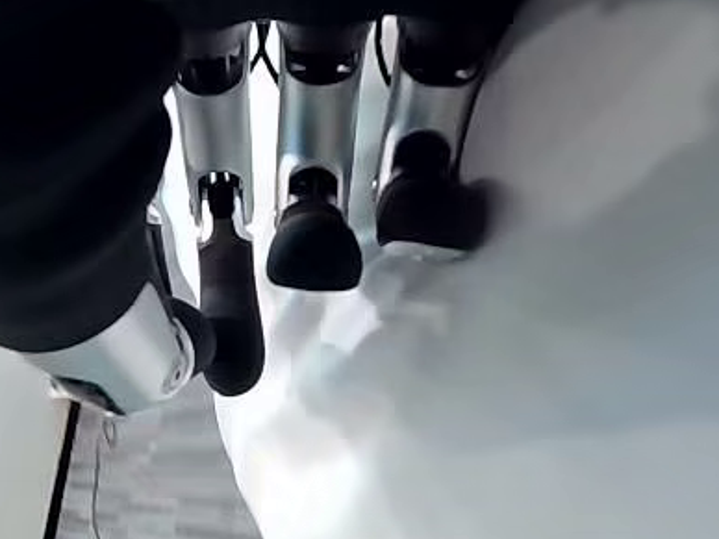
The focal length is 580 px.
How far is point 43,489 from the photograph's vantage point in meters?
1.383

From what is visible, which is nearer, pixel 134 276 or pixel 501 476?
pixel 134 276

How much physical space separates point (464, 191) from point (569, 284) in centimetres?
3.1

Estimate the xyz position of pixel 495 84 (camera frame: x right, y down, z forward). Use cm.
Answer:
(2.7, -3.7, 13.1)

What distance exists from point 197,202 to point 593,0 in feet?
0.303

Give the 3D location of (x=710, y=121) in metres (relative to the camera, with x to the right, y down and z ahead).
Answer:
(0.052, -0.022, 0.103)

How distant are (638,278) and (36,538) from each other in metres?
1.670

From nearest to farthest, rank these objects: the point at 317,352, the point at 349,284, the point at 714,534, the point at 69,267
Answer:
the point at 69,267 → the point at 714,534 → the point at 349,284 → the point at 317,352

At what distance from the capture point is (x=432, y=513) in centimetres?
12.7

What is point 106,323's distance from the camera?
8.0 cm

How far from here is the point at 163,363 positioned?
0.094m

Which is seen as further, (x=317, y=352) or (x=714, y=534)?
(x=317, y=352)

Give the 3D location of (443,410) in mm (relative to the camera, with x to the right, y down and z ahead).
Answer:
(18, 31, 131)

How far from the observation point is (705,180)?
10.2cm

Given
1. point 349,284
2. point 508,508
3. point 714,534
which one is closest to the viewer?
point 714,534

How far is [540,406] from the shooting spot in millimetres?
116

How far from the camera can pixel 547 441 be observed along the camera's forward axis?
4.47 inches

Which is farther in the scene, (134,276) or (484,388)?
(484,388)

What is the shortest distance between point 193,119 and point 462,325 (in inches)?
2.98

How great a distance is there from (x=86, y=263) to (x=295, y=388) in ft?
0.357

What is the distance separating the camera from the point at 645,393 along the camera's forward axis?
0.104 meters

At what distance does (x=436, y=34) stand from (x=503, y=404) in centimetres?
7.1

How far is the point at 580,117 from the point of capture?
118 mm
